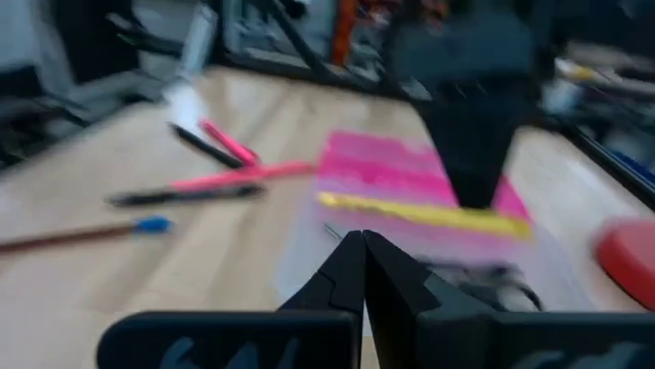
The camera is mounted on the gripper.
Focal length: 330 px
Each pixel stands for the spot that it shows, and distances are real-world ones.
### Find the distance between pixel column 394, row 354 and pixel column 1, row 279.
about 266 mm

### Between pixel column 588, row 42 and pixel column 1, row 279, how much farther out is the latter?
about 46 mm

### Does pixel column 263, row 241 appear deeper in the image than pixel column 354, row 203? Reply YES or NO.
NO

